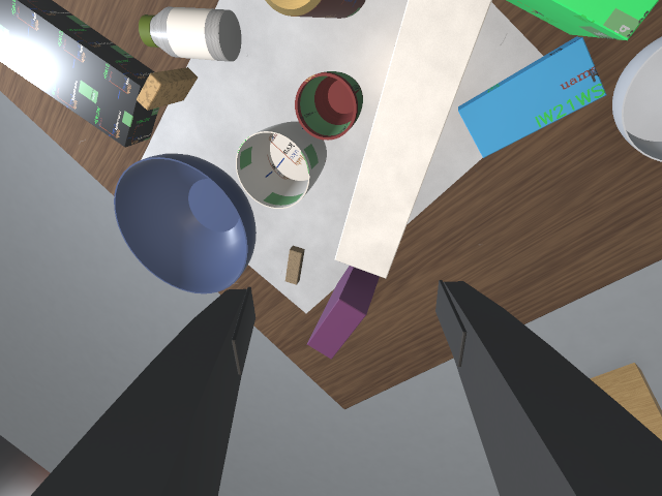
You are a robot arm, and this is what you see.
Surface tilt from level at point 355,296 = 90 degrees
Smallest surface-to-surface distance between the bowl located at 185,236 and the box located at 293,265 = 5 centimetres
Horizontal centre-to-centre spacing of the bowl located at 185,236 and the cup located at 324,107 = 23 centimetres
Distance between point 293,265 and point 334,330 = 14 centimetres
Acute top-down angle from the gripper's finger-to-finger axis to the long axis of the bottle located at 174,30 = 5 degrees
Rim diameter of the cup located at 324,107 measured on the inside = 5 centimetres
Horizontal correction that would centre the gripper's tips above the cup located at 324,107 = 9 centimetres
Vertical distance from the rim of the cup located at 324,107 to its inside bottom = 7 centimetres
